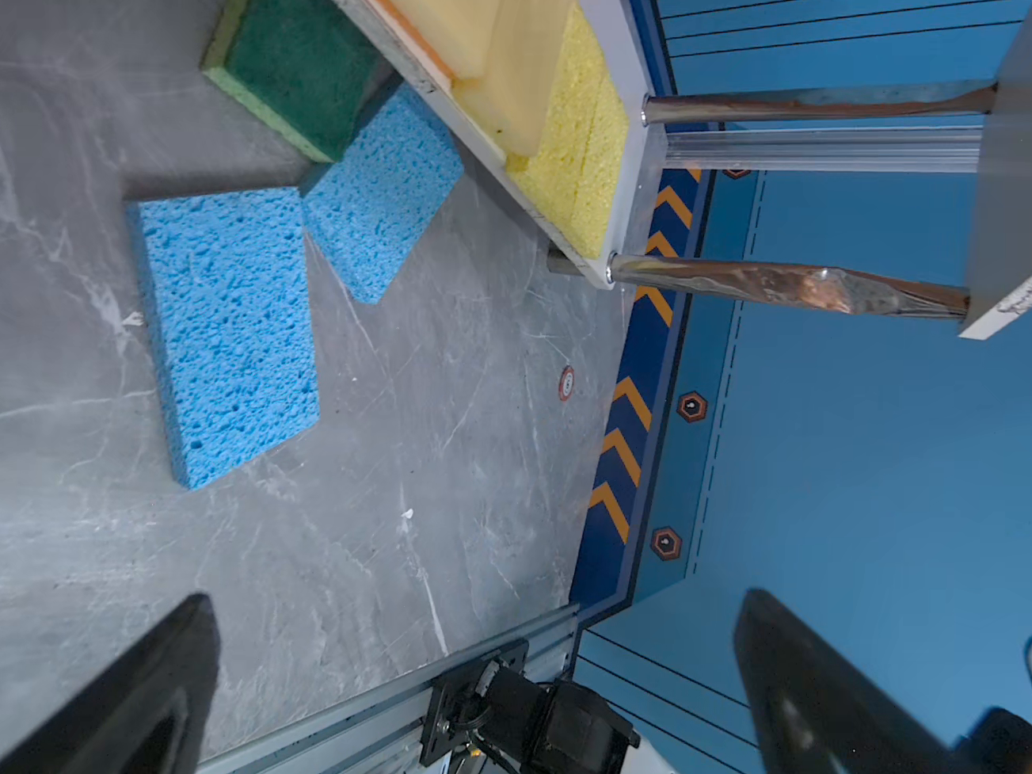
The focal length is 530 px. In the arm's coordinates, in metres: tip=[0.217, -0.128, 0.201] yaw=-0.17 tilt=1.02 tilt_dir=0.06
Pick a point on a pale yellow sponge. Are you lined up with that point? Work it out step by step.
Pale yellow sponge: at (500, 98)
Where the gripper would land if it went straight down: (18, 389)
Error right in the picture ≈ 0.190 m
Error up in the picture ≈ 0.103 m
Picture right, in the arm's axes = (cos(yaw), sin(yaw)) = (cos(-0.17), sin(-0.17)) = (0.986, -0.169)
Picture up, in the arm's axes = (-sin(yaw), cos(yaw)) = (0.169, 0.986)
Move = error right · picture right + error up · picture up = 0.190 · (0.986, -0.169) + 0.103 · (0.169, 0.986) = (0.205, 0.069) m
Target = tip + move = (0.217, -0.128) + (0.205, 0.069) = (0.422, -0.059) m
Distance to move = √(0.205² + 0.069²) = 0.216 m
Lined up (within 0.02 m)? 0.216 ≥ 0.02, so no
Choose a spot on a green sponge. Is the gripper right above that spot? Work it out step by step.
Green sponge: at (289, 59)
Where the gripper would land if it went straight down: (18, 389)
Error right in the picture ≈ 0.114 m
Error up in the picture ≈ 0.116 m
Picture right, in the arm's axes = (cos(yaw), sin(yaw)) = (cos(-0.17), sin(-0.17)) = (0.986, -0.169)
Picture up, in the arm's axes = (-sin(yaw), cos(yaw)) = (0.169, 0.986)
Move = error right · picture right + error up · picture up = 0.114 · (0.986, -0.169) + 0.116 · (0.169, 0.986) = (0.132, 0.095) m
Target = tip + move = (0.217, -0.128) + (0.132, 0.095) = (0.349, -0.033) m
Distance to move = √(0.132² + 0.095²) = 0.163 m
Lined up (within 0.02 m)? 0.163 ≥ 0.02, so no
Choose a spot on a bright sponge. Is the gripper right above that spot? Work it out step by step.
Bright sponge: at (215, 246)
Where the gripper would land if it went straight down: (18, 389)
Error right in the picture ≈ 0.072 m
Error up in the picture ≈ 0.040 m
Picture right, in the arm's axes = (cos(yaw), sin(yaw)) = (cos(-0.17), sin(-0.17)) = (0.986, -0.169)
Picture up, in the arm's axes = (-sin(yaw), cos(yaw)) = (0.169, 0.986)
Move = error right · picture right + error up · picture up = 0.072 · (0.986, -0.169) + 0.040 · (0.169, 0.986) = (0.078, 0.027) m
Target = tip + move = (0.217, -0.128) + (0.078, 0.027) = (0.295, -0.101) m
Distance to move = √(0.078² + 0.027²) = 0.083 m
Lined up (within 0.02 m)? 0.083 ≥ 0.02, so no
